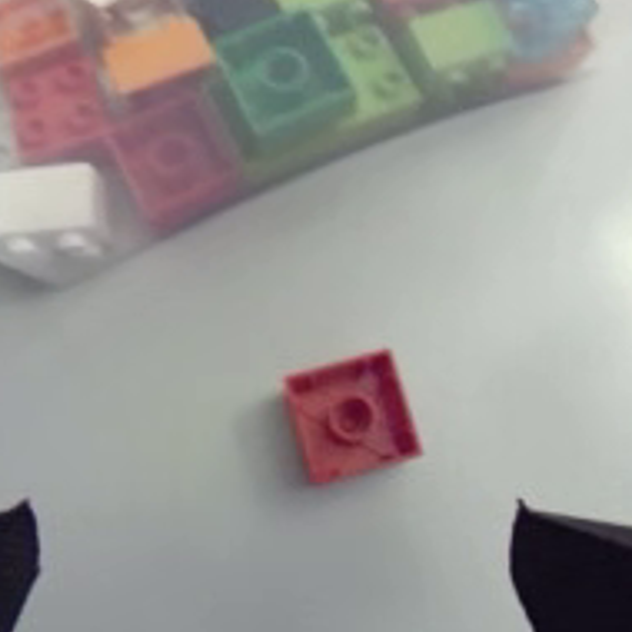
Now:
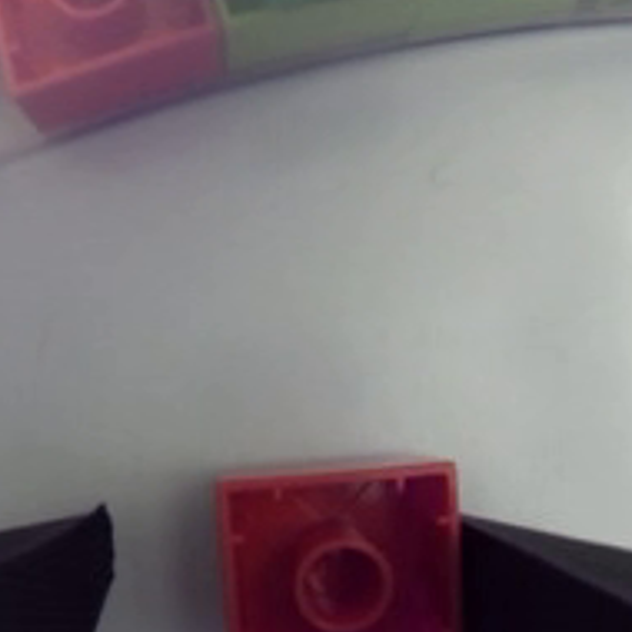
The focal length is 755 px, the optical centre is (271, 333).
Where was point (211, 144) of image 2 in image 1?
[243, 227]
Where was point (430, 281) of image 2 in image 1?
[368, 275]
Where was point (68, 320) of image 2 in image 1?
[185, 329]
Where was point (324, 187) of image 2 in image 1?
[305, 239]
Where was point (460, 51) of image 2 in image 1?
[364, 152]
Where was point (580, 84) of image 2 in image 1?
[433, 155]
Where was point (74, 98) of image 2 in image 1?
[172, 216]
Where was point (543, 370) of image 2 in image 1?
[438, 310]
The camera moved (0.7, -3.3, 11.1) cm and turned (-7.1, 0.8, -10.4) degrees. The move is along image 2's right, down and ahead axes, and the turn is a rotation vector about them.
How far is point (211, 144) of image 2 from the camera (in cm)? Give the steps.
In image 1: (243, 227)
Lens distortion: small
With the camera's turn undone = (243, 227) rotated by (7.1, -0.8, 10.4) degrees = (260, 125)
Shift in x = 260 - 211 = 49 px
Pixels from centre = 260 - 271 = -11 px
Depth = (focal length * move right - pixels from centre * move ahead) / shift = (755 * 0.7 - (-11) * 11.1) / 49 = (528.5 - (-122.1)) / 49 = 650.6 / 49 = 13.3 cm
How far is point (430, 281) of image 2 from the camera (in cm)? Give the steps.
In image 1: (368, 275)
Lens distortion: small
With the camera's turn undone = (368, 275) rotated by (7.1, -0.8, 10.4) degrees = (376, 198)
Shift in y = 198 - 281 = -83 px
Pixels from centre = 198 - 333 = -135 px
Depth = (focal length * move down - pixels from centre * move ahead) / shift = (755 * (-3.3) - (-135) * 11.1) / (-83) = (-2491.5 - (-1498.5)) / (-83) = -993 / (-83) = 12.0 cm
